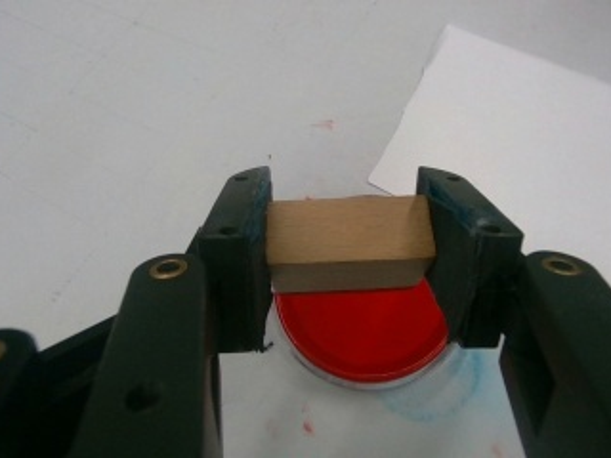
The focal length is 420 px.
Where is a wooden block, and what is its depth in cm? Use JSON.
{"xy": [346, 243], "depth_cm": 8.4}
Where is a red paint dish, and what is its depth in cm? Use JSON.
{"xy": [365, 334], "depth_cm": 16.0}
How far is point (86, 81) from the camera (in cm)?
24.4
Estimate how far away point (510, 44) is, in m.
0.221
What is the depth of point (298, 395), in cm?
16.6
